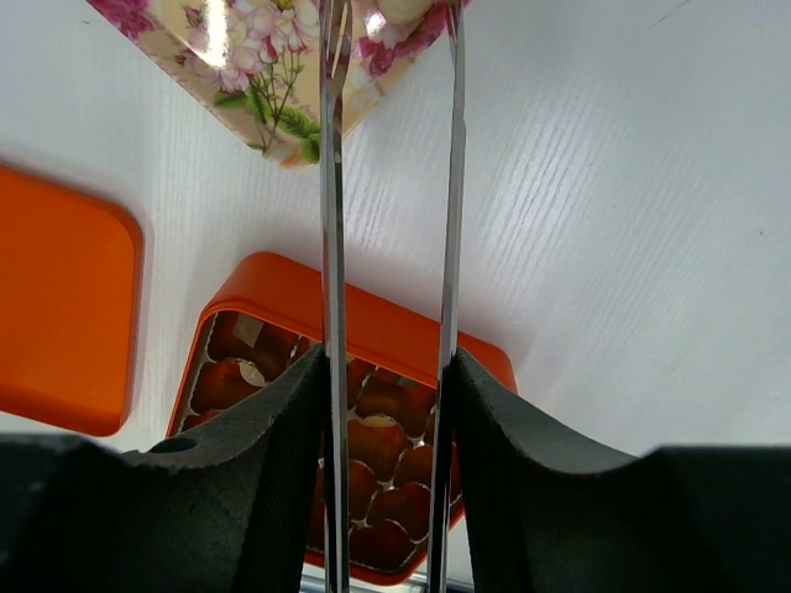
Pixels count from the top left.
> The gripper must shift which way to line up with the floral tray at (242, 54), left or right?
left
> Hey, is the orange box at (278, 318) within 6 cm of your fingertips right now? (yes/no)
no
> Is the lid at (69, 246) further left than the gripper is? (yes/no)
yes
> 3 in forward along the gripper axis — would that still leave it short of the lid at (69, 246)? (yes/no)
yes
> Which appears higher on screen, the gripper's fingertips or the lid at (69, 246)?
the lid at (69, 246)
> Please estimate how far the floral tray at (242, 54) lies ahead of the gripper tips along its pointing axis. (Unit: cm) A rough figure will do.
15
